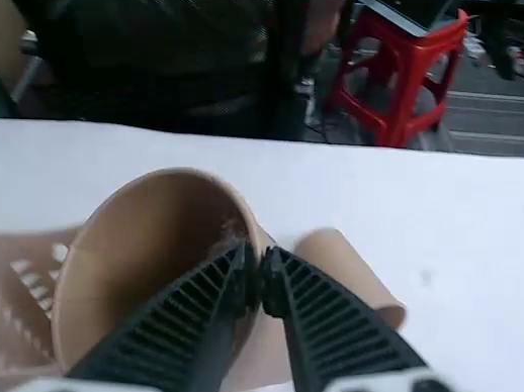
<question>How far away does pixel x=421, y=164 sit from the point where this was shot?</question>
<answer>approximately 51cm</answer>
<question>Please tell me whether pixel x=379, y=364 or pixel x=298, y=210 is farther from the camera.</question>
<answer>pixel x=298, y=210</answer>
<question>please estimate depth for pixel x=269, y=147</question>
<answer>approximately 52cm</answer>
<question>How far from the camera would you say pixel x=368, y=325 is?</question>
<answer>approximately 10cm</answer>
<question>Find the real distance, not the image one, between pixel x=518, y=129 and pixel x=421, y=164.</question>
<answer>approximately 132cm</answer>
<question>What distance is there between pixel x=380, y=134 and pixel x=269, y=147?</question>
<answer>approximately 97cm</answer>
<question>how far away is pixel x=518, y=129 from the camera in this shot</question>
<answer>approximately 159cm</answer>
